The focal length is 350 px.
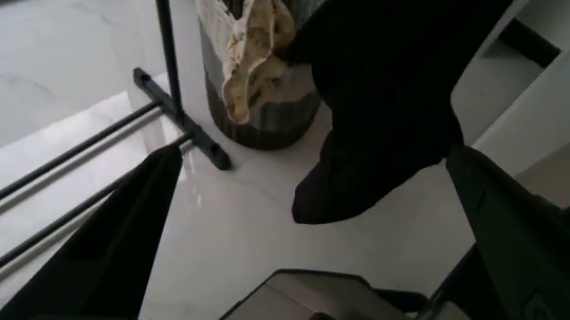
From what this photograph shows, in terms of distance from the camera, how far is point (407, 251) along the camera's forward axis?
902mm

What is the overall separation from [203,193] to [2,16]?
2.746ft

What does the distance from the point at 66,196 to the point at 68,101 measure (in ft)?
0.941

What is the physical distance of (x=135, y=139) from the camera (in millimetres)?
907

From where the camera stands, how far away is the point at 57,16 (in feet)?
3.496

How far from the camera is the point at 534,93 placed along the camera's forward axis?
79.6cm

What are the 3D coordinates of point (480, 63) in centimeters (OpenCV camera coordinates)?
(76.5, -37.7, 134.7)

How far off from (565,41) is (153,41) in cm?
149.3

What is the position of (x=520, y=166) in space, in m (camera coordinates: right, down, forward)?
(0.626, 0.017, 0.913)

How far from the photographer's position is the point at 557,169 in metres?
1.142

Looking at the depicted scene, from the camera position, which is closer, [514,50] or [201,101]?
[201,101]

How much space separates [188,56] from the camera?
109.4 cm

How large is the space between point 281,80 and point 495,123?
27.36 inches

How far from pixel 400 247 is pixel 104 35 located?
3.536 ft

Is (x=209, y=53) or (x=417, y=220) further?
(x=417, y=220)

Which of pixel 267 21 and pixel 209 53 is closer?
pixel 267 21

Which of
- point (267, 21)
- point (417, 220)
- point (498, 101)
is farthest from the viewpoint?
point (498, 101)

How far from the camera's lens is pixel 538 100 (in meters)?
0.803

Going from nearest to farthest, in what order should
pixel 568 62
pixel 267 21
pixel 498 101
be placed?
pixel 267 21 → pixel 568 62 → pixel 498 101

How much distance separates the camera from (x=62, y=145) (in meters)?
0.863

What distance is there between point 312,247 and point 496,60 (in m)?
1.120

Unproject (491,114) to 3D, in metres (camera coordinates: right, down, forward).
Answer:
(0.728, -0.161, 1.216)

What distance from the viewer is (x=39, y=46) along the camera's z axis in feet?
3.269
